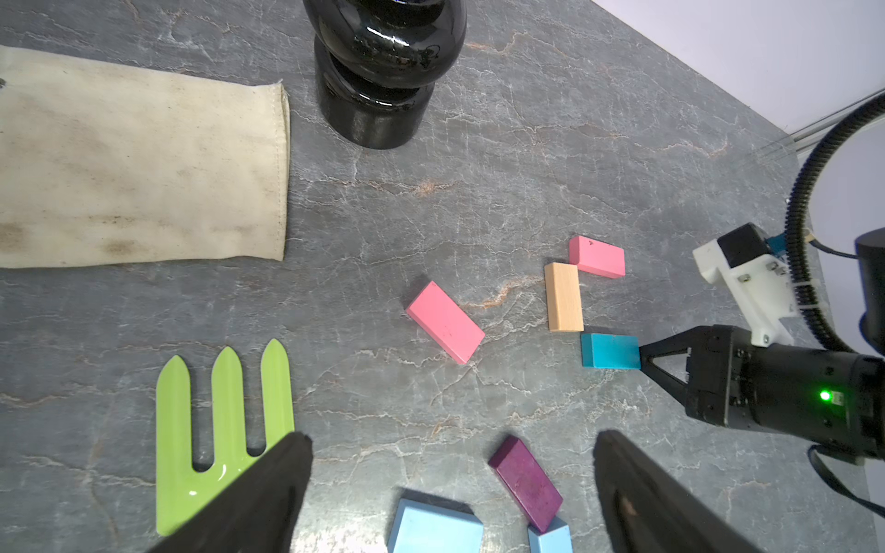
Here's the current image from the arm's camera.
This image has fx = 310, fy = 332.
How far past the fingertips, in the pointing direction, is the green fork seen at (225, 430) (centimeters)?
The green fork seen at (225, 430): 6.4 cm.
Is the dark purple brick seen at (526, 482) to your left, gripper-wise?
no
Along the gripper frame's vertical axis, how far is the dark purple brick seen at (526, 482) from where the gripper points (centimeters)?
Just 15.2 cm down.
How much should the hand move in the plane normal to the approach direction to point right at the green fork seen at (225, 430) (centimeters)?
To line the gripper up with the green fork seen at (225, 430) in its own frame, it should move 13.2 cm to the left and 7.5 cm down.
